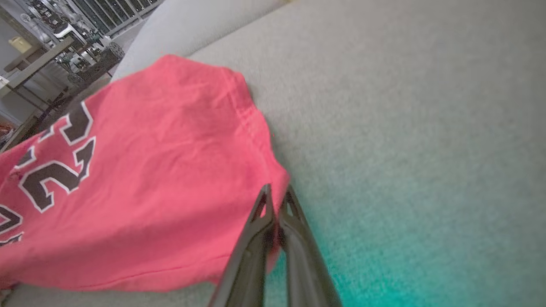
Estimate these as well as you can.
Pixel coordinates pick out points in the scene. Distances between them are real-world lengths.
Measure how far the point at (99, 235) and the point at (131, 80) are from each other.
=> 5.2 in.
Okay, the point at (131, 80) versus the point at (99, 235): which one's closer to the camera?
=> The point at (99, 235).
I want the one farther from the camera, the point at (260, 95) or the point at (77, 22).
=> The point at (77, 22).
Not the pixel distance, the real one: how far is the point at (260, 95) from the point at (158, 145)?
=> 3.5 in.
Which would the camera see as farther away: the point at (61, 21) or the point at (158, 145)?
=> The point at (61, 21).
